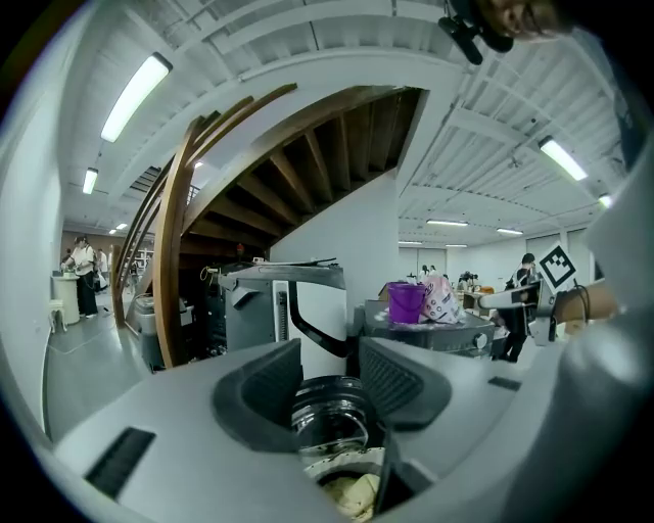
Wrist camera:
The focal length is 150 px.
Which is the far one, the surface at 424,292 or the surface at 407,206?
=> the surface at 407,206
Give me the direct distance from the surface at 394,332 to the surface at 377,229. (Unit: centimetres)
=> 158.3 centimeters
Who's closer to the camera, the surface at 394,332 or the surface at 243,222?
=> the surface at 394,332
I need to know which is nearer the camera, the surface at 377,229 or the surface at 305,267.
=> the surface at 305,267
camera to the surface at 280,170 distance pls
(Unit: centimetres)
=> 97.5 centimeters
